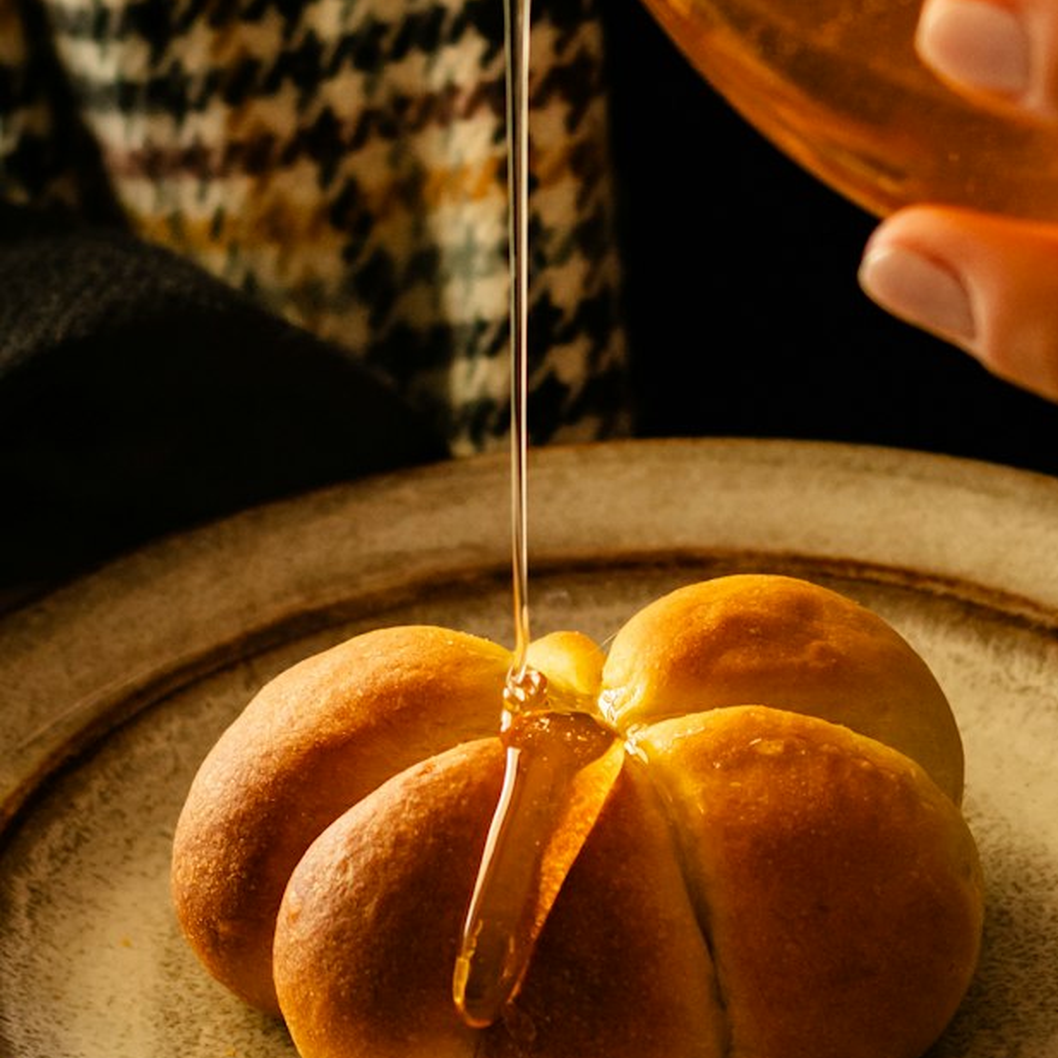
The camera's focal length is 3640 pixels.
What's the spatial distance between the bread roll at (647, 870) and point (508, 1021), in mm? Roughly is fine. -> 22mm
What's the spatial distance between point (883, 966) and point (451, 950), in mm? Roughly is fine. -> 47mm
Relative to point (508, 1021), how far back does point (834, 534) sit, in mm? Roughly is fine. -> 107mm
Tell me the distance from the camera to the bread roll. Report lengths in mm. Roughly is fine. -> 398mm
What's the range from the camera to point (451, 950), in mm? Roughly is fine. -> 397mm
